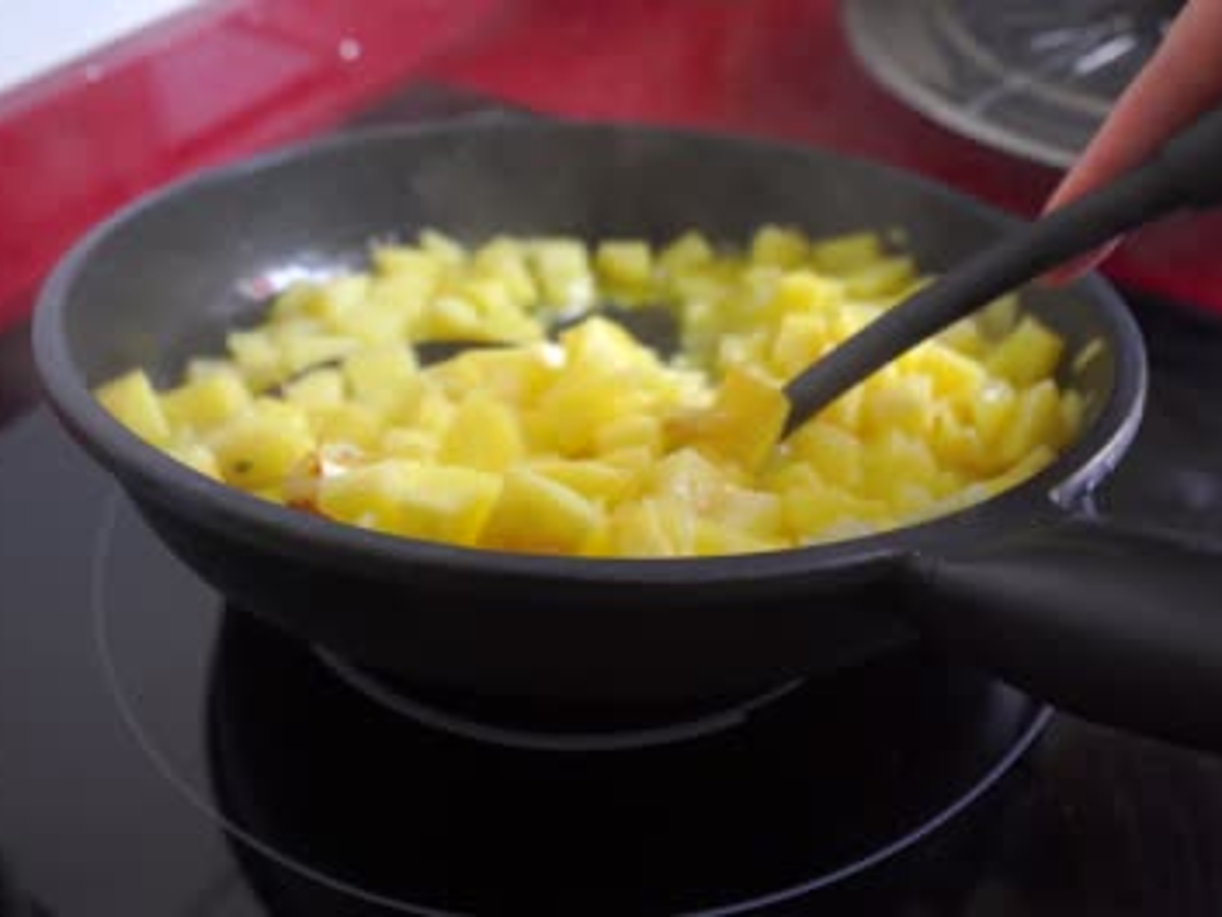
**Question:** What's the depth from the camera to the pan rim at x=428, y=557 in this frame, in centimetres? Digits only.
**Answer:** 54.1

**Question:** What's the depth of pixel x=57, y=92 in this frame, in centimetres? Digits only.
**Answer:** 81.2

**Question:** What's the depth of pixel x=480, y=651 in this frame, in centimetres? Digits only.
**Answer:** 56.2

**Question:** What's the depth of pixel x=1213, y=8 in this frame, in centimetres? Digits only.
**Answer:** 64.4

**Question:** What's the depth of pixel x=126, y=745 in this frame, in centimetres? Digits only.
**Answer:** 62.7

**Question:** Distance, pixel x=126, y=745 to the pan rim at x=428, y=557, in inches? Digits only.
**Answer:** 5.2

